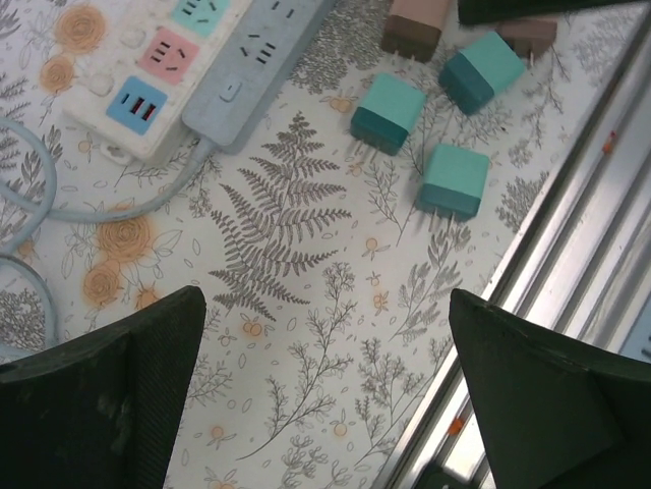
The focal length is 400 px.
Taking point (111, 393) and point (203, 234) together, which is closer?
point (111, 393)

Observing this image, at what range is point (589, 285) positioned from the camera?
0.293 m

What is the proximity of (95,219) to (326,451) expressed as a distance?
0.242m

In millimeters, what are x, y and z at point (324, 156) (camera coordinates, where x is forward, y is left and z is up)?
(306, -3, 68)

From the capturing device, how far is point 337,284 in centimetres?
29.7

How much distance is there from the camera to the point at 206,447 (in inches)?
11.35

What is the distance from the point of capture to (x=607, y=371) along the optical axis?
71mm

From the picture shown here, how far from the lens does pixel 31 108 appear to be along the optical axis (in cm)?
31.5

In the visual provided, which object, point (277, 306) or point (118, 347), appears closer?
point (118, 347)

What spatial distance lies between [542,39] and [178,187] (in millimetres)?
287

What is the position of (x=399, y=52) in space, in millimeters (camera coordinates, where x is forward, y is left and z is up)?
(308, -60, 150)

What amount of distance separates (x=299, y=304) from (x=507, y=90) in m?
0.230

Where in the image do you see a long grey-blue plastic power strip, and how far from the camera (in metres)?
(254, 61), 0.285 metres

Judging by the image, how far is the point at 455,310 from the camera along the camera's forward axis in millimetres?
140

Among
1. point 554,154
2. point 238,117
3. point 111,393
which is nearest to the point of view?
point 111,393

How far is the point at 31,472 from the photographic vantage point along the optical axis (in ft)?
0.222

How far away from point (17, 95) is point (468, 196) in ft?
1.175

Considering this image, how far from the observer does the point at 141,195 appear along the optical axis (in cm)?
30.7
